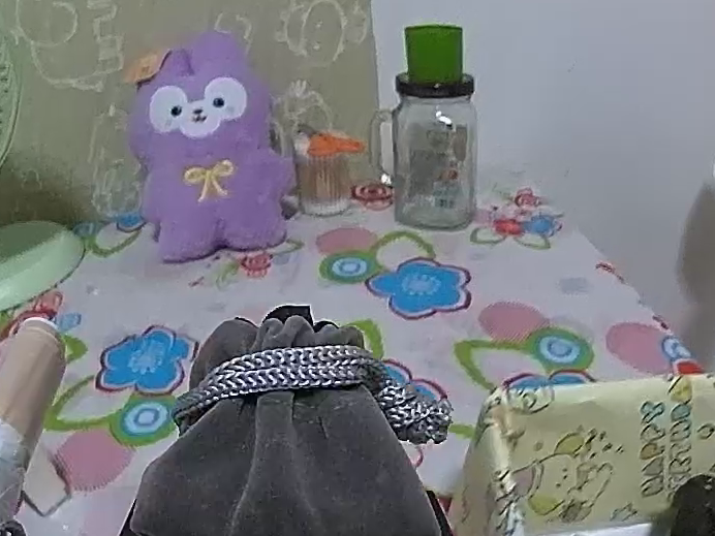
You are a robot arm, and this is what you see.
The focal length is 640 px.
Operator: To touch the grey velvet drawstring pouch at (286, 498), would the camera have to travel farther than the purple plush at (209, 157) is from it?
Robot: no
Operator: If the photo were flipped upside down, which of the grey velvet drawstring pouch at (286, 498) or the purple plush at (209, 157) would end up nearer the bottom edge?
Robot: the purple plush
Operator: Which half of the frame is the better place to drop a tool that must not touch the purple plush at (209, 157), right or left?
Robot: right
